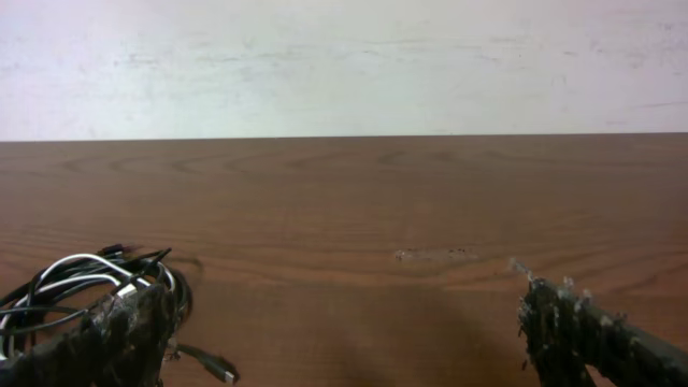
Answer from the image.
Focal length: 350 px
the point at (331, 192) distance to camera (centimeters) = 46.2
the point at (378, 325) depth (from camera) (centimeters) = 28.5
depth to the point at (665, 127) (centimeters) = 55.7
